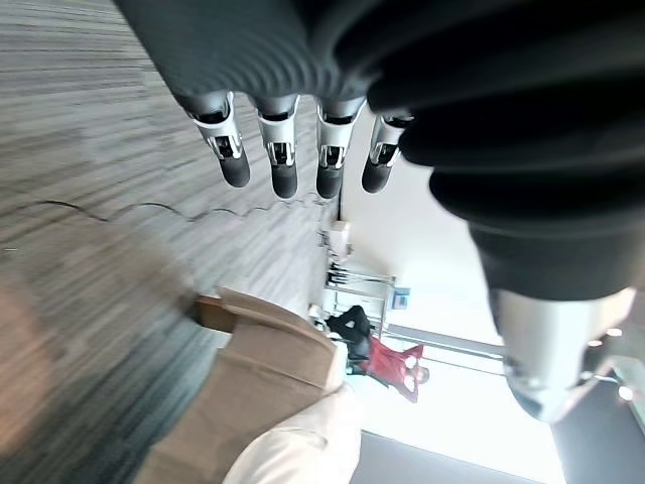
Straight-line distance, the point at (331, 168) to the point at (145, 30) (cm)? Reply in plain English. Around 10.4 cm.
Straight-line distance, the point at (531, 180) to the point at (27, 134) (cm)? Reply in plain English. Around 80.2 cm.
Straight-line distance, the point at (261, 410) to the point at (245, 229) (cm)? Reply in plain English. Around 75.2 cm.
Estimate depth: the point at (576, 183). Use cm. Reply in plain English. It's roughly 8.6 cm from the lens.
